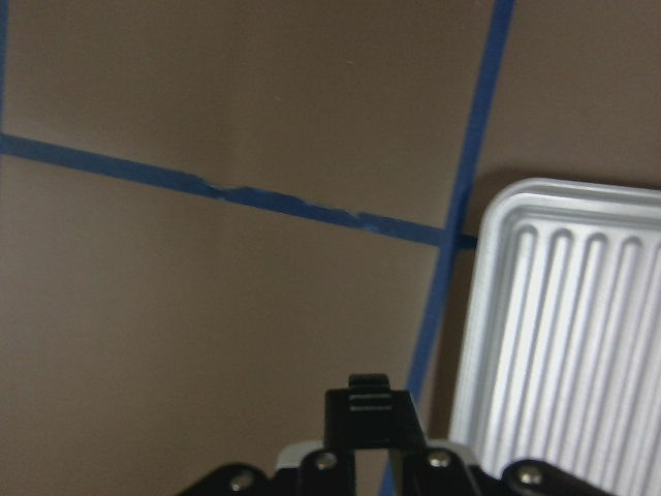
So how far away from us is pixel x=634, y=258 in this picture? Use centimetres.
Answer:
around 27.0 cm
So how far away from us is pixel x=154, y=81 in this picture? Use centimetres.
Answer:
around 24.1 cm
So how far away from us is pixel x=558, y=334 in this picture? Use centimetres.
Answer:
around 27.8 cm
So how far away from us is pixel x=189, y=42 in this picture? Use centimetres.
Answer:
around 23.8 cm
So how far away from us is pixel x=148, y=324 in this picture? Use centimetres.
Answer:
around 26.9 cm
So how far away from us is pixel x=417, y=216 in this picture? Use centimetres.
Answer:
around 26.1 cm
